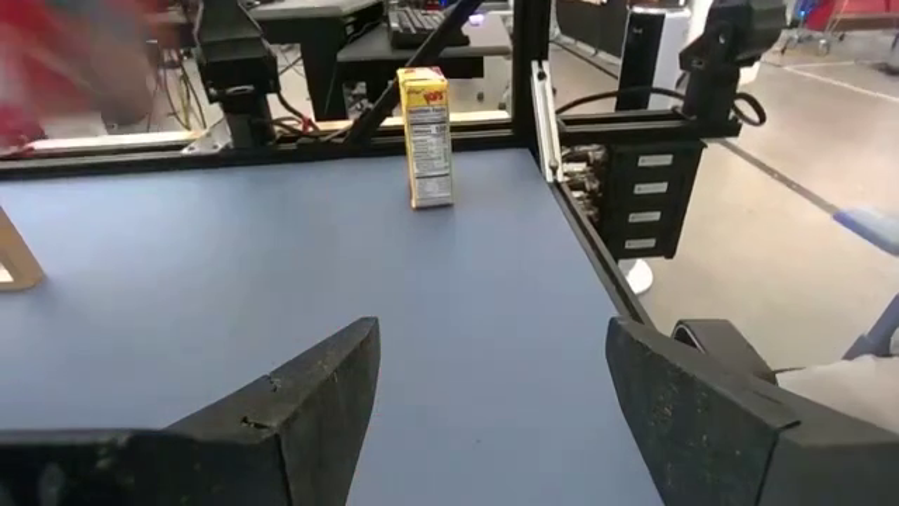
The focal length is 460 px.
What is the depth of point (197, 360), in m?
0.296
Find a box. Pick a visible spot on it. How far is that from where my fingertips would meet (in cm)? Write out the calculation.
Where the fingertips would meet: pixel (495, 336), depth ≈ 11.0 cm
Box: pixel (423, 82), depth ≈ 39.3 cm
Forward = object depth − fingertip depth = 39.3 − 11.0 = 28.3 cm
Right of the fingertips ≈ -3.6 cm
Down from the fingertips ≈ -17.1 cm
Straight-line distance = √(forward² + right² + down²) = √(28.3² + (-3.6)² + (-17.1)²) = 33.3 cm
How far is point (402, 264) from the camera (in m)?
0.378
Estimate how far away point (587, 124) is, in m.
0.610
